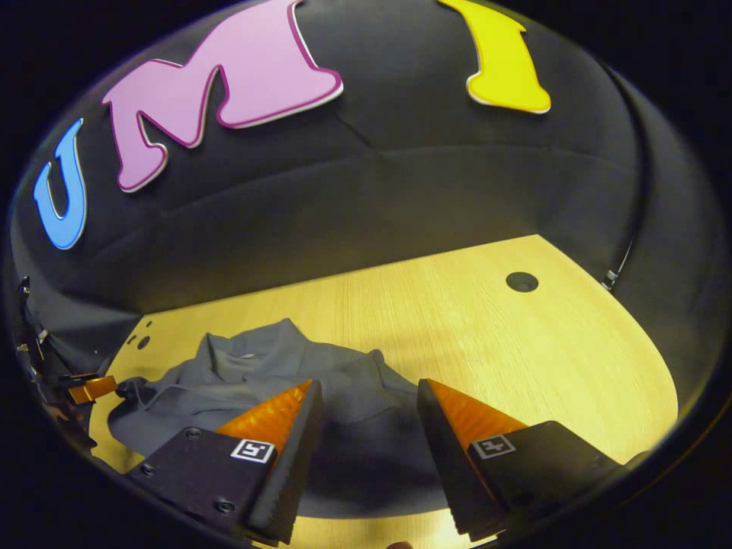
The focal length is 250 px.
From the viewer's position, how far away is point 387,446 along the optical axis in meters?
0.179

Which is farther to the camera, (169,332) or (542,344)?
(169,332)

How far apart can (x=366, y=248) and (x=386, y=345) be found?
7.75 inches

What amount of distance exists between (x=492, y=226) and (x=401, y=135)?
275mm

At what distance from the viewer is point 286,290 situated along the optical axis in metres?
0.476

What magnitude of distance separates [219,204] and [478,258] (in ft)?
1.519

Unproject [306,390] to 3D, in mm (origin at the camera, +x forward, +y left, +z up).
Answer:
(129, 35, -78)

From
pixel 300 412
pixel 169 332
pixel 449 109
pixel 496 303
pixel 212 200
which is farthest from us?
pixel 169 332

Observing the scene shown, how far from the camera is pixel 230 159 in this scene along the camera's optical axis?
0.256 metres

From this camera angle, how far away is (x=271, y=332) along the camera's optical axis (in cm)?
36.9

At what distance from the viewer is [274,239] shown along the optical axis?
378 mm

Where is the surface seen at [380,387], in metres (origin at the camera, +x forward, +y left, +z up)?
(0.238, -0.015, -0.138)

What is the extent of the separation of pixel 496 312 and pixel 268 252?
38.7cm

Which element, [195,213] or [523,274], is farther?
[523,274]

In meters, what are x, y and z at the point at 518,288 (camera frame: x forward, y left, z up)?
(0.351, -0.254, -0.025)

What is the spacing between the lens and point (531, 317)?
29.6 cm

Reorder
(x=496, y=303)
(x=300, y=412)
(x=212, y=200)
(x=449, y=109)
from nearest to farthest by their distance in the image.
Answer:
(x=300, y=412), (x=449, y=109), (x=212, y=200), (x=496, y=303)

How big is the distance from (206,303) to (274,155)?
424 millimetres

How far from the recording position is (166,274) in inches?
15.17

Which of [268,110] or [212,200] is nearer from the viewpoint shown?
[268,110]

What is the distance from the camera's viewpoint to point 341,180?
31.6 centimetres

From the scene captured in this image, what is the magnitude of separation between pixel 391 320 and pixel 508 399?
0.212 meters

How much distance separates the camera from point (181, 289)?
0.430m
